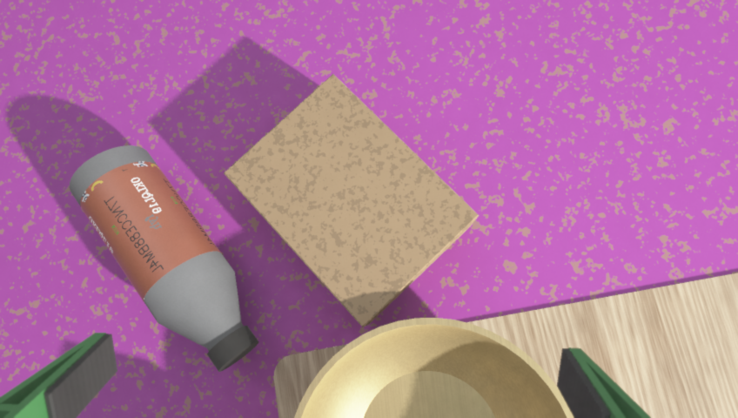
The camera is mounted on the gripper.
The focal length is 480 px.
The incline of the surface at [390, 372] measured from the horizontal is 39 degrees.
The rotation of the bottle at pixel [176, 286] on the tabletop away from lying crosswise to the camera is 51 degrees.
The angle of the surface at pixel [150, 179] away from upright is 32 degrees.
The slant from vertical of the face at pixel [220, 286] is 30 degrees.
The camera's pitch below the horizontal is 78 degrees.
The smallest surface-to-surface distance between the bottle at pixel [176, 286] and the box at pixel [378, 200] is 36 mm.
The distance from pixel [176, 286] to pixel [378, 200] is 134 mm.
